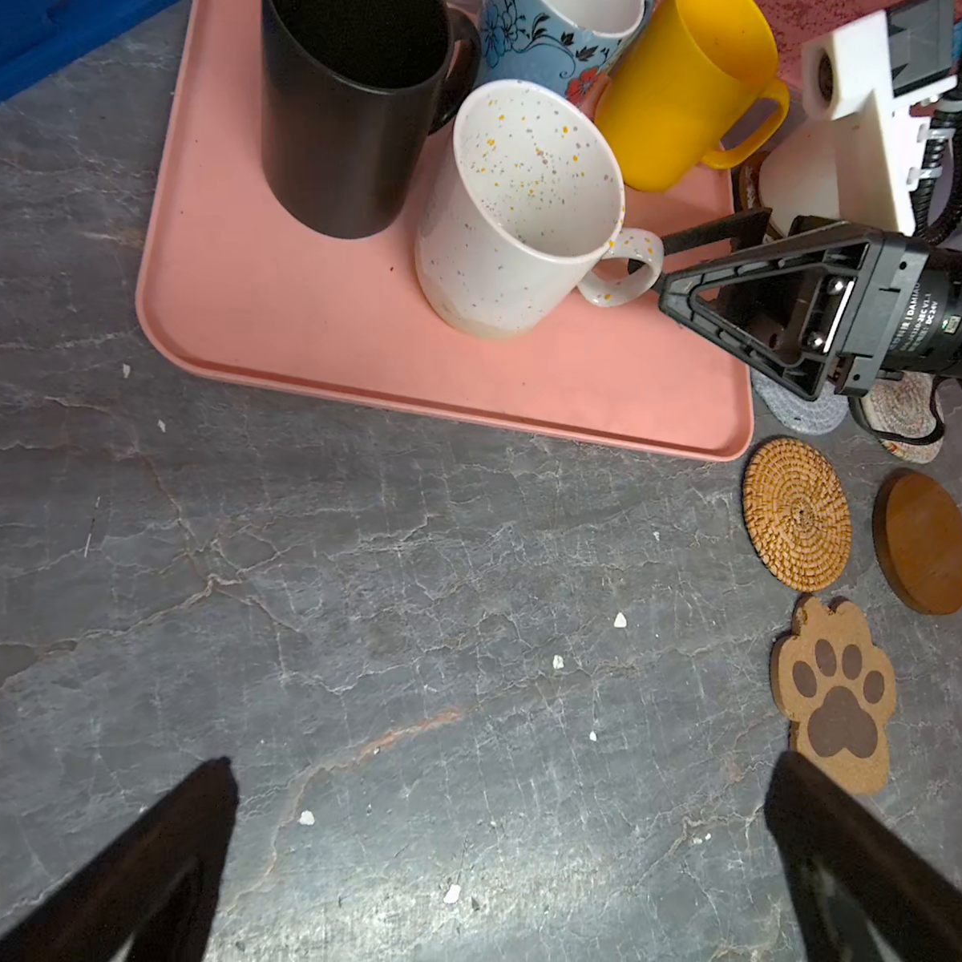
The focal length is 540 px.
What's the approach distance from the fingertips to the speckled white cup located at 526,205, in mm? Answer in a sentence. The forward distance from the fingertips along the approach axis to the speckled white cup located at 526,205 is 277 mm.
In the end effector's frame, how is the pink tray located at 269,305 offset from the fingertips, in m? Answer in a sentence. In the gripper's own frame, the offset from the fingertips to the pink tray located at 269,305 is 0.119 m to the left, 0.035 m up and 0.234 m forward.
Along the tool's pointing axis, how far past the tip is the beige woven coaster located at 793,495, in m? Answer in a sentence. Ignoring sideways offset, the beige woven coaster located at 793,495 is ahead of the fingertips along the gripper's axis by 0.292 m.
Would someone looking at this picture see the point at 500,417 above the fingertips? Yes.
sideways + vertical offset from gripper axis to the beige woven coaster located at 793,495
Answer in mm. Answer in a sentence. In the gripper's own frame, pointing the fingers straight at the beige woven coaster located at 793,495 calls for a shift of 221 mm to the right and 105 mm down.
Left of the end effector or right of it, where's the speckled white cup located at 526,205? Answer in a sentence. Aligning the TCP with the speckled white cup located at 526,205 requires a shift to the right.
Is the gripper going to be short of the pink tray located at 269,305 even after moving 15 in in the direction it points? No
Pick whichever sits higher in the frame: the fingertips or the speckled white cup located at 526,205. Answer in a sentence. The speckled white cup located at 526,205 is higher in the frame.
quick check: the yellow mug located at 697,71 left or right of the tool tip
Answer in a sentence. For alignment with the yellow mug located at 697,71, the direction of travel is right.
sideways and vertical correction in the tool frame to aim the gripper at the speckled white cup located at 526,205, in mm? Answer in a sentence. The alignment correction needed for the speckled white cup located at 526,205 in the gripper's own frame is 18 mm to the right and 78 mm up.
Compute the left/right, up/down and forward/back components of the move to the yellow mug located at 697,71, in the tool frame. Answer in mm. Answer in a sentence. The hand-frame displacement from the fingertips to the yellow mug located at 697,71 is 118 mm to the right, 143 mm up and 319 mm forward.
